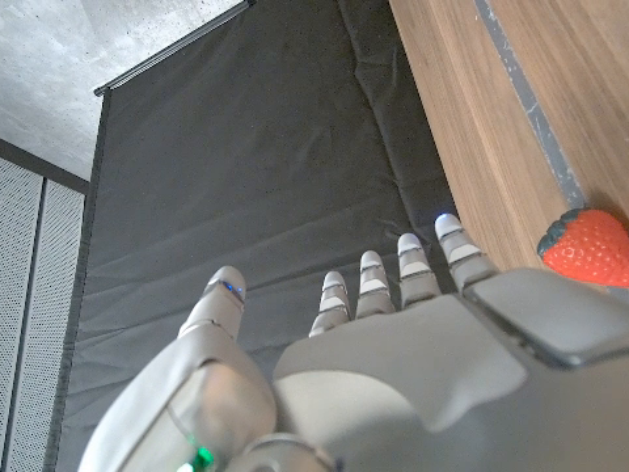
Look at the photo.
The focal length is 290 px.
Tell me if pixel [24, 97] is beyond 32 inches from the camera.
Yes
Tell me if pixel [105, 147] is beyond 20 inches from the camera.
Yes
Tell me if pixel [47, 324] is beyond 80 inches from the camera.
No
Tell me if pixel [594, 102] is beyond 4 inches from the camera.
Yes
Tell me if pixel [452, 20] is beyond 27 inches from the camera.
No
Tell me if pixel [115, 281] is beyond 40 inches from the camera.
No
